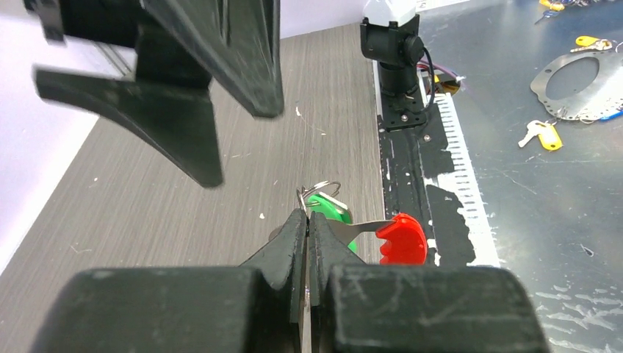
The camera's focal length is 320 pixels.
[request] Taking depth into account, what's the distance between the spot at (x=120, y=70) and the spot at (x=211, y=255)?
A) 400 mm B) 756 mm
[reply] B)
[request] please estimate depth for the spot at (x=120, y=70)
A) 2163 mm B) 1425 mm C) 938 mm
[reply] C)
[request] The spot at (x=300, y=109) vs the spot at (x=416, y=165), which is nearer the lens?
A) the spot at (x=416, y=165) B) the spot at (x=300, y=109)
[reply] A)
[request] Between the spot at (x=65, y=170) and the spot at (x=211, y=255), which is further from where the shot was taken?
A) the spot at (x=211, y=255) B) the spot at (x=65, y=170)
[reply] B)
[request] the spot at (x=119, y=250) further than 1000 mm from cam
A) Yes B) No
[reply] B)
